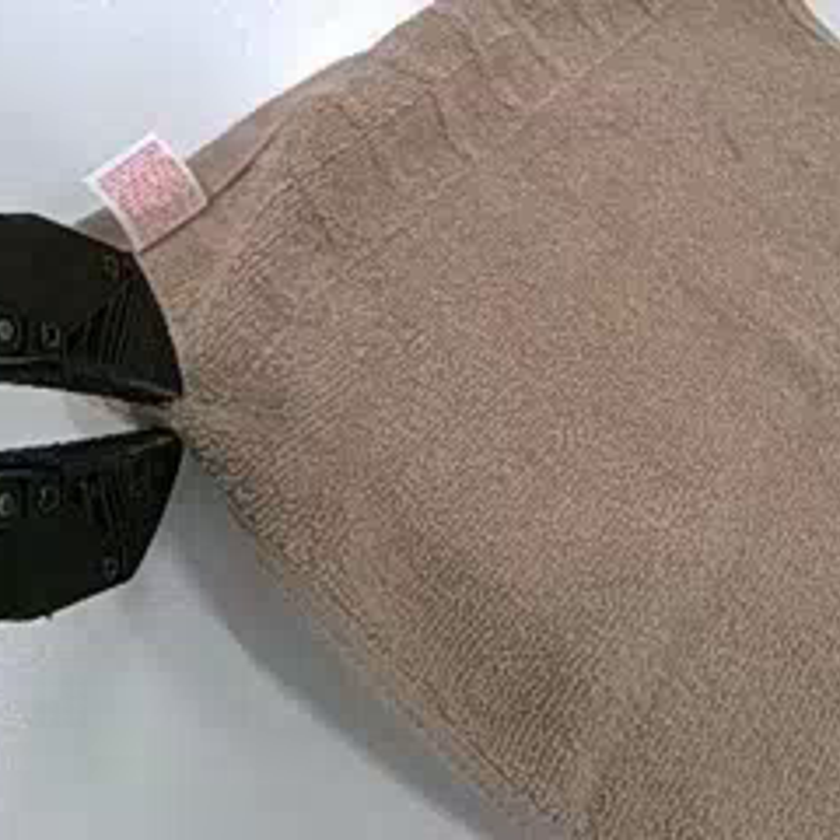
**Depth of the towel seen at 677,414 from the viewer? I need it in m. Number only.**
0.240

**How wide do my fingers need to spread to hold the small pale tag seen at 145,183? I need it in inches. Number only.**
1.1

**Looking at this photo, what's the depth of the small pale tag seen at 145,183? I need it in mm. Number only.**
240

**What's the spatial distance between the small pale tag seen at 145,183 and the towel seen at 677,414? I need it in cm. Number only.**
18.4

